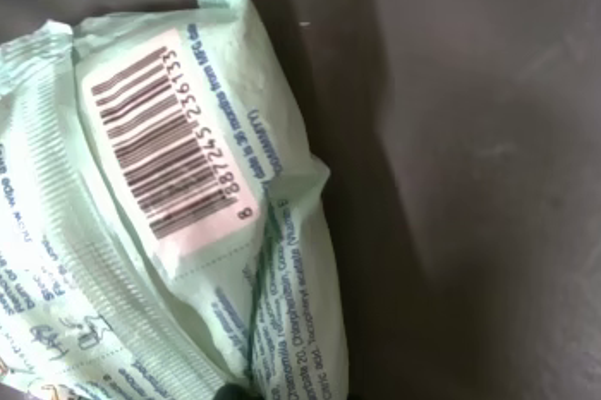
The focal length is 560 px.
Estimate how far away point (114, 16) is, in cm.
9.1
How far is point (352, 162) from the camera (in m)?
0.096
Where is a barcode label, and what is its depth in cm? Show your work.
Position in the image: (188, 193)
Endpoints: (128, 55), (207, 242)
Span in the image = √((207 - 128)² + (242 - 55)²) = 203 px
Physical span ≈ 3.1 cm
Distance = focal length · physical span / span in the image = 560 · 3.1 / 203 = 8.6 cm
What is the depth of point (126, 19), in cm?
8.9
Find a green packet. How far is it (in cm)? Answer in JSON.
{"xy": [88, 222], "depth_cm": 8.7}
